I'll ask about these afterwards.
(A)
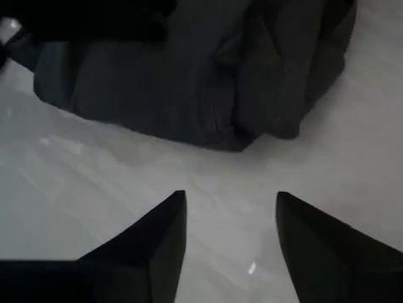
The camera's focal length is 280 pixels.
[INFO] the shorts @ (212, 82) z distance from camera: 17.9 cm
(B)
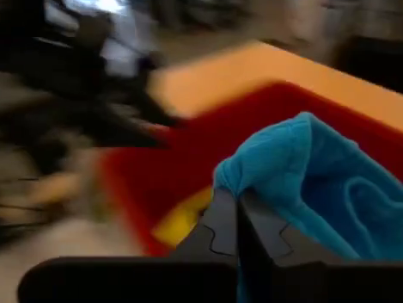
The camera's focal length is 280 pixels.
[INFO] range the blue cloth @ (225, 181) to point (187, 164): 47.9 cm
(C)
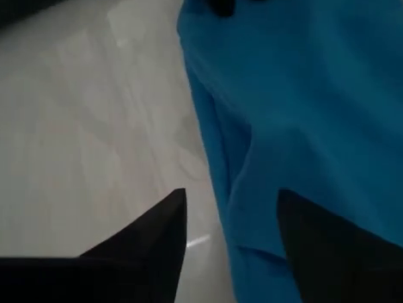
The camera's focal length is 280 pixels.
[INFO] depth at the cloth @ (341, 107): 16.1 cm
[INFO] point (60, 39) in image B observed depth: 27.7 cm
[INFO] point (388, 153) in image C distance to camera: 15.1 cm
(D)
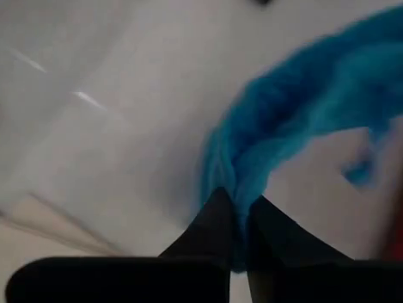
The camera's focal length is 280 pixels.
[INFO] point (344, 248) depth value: 43.7 cm
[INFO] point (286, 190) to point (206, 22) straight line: 25.7 cm
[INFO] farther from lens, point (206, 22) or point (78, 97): point (206, 22)
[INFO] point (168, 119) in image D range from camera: 34.3 cm
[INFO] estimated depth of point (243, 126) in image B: 61.9 cm
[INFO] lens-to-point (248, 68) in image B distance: 115.3 cm
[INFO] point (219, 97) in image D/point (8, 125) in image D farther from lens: point (219, 97) in image D
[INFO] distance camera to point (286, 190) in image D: 40.5 cm
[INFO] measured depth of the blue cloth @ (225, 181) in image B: 10.3 cm
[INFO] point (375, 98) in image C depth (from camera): 16.1 cm
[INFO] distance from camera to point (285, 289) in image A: 18.8 cm
